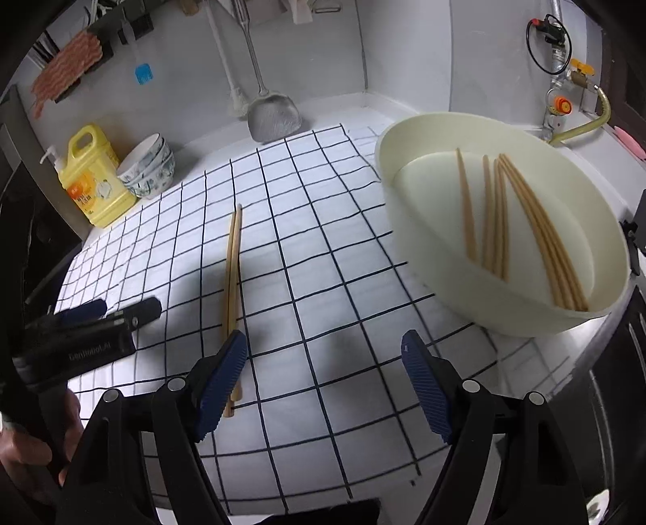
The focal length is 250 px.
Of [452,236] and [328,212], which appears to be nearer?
[452,236]

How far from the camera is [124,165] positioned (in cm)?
33.3

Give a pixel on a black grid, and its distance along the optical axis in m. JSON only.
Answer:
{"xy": [323, 283], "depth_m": 0.222}

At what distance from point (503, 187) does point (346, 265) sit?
216mm

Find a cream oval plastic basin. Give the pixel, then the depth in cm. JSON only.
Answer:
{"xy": [408, 226], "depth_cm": 15.9}

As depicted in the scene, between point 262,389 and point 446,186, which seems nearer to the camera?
point 262,389

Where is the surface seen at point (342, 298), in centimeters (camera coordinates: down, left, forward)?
(2.0, -1.5, 21.0)

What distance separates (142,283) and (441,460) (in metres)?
0.368

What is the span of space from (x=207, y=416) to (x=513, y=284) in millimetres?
225

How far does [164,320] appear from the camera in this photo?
8.83 inches

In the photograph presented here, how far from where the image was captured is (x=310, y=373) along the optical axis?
6.97 inches

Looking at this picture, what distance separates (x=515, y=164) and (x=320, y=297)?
32.8cm

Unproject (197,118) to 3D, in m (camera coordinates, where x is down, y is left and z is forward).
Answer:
(-0.321, 0.259, 0.383)

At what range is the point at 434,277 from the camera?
0.550ft

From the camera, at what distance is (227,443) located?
5.87 inches

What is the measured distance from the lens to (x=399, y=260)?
0.729 ft

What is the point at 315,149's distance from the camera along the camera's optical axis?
0.345 m

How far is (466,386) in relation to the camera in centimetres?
6.9

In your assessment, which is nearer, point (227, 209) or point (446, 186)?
point (446, 186)
